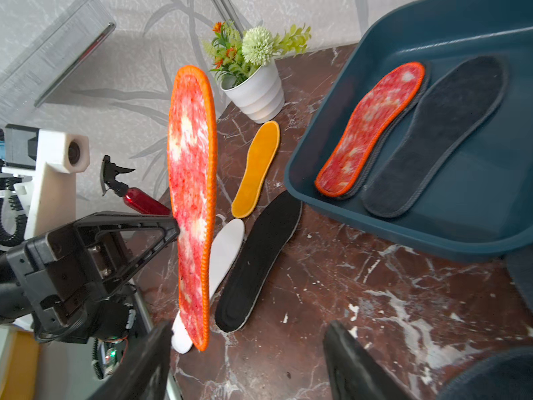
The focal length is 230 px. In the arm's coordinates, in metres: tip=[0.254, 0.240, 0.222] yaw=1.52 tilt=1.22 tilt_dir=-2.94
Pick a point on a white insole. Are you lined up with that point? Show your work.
White insole: pixel (228, 240)
Spot straight below the gripper: (360, 370)
Offset right in the image: about -0.179 m
Offset up in the image: about 0.191 m
Image right, in the arm's axes = (cos(yaw), sin(yaw)) = (cos(1.52), sin(1.52)) = (0.051, 0.999)
Image up, in the arm's axes = (-sin(yaw), cos(yaw)) = (-0.999, 0.051)
Move = offset right * image right + offset up * image up = -0.179 * (0.051, 0.999) + 0.191 * (-0.999, 0.051) = (-0.200, -0.169) m
Goal = tip + move = (0.254, 0.240) + (-0.200, -0.169) = (0.054, 0.071) m
Length of the move = sqrt((-0.200)^2 + (-0.169)^2) = 0.262 m
Lined up (within 0.02 m)? 0.262 >= 0.02, so no
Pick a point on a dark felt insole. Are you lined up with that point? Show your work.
Dark felt insole: pixel (457, 104)
Spot straight below the gripper: (360, 370)
Offset right in the image: about 0.199 m
Offset up in the image: about 0.258 m
Image right, in the arm's axes = (cos(yaw), sin(yaw)) = (cos(1.52), sin(1.52)) = (0.051, 0.999)
Image up, in the arm's axes = (-sin(yaw), cos(yaw)) = (-0.999, 0.051)
Move = offset right * image right + offset up * image up = 0.199 * (0.051, 0.999) + 0.258 * (-0.999, 0.051) = (-0.248, 0.212) m
Goal = tip + move = (0.254, 0.240) + (-0.248, 0.212) = (0.006, 0.452) m
Length of the move = sqrt((-0.248)^2 + 0.212^2) = 0.326 m
Lined up (within 0.02 m)? 0.326 >= 0.02, so no
